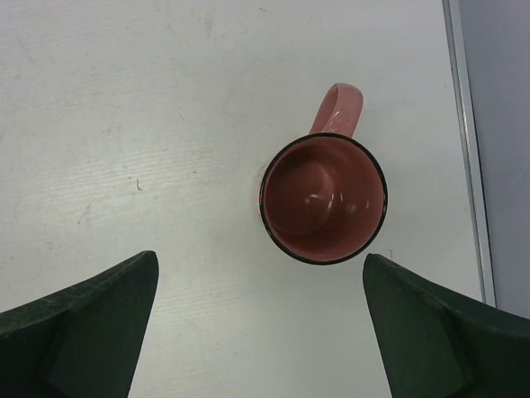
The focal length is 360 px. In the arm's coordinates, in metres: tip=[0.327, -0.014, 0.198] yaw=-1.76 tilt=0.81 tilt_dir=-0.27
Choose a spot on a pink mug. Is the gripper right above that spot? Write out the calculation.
Pink mug: pixel (324, 185)
Where the gripper would land: (246, 222)
Offset right in the image ≈ 0.076 m
Offset up in the image ≈ 0.037 m
Image right, in the arm's axes = (cos(yaw), sin(yaw)) = (cos(-1.76), sin(-1.76)) = (-0.188, -0.982)
Image up, in the arm's axes = (-sin(yaw), cos(yaw)) = (0.982, -0.188)
Move = offset right * image right + offset up * image up = 0.076 * (-0.188, -0.982) + 0.037 * (0.982, -0.188) = (0.022, -0.082) m
New position = tip + move = (0.327, -0.014) + (0.022, -0.082) = (0.349, -0.096) m
Length of the move = sqrt(0.022^2 + (-0.082)^2) = 0.085 m
Lined up (within 0.02 m)? 0.085 >= 0.02, so no
